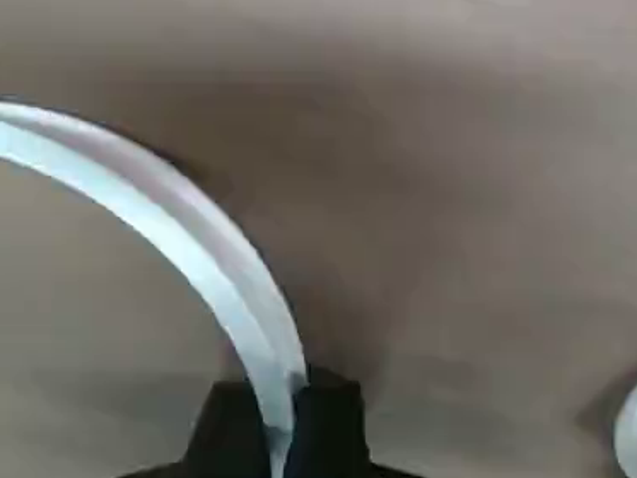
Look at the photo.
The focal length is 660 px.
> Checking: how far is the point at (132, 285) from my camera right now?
About 0.166 meters
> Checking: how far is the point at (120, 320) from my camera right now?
About 0.170 meters
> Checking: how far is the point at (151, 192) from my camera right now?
About 0.136 meters
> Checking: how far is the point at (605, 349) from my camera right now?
About 0.164 meters
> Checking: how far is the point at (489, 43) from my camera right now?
About 0.140 meters
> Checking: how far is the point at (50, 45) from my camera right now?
About 0.146 meters
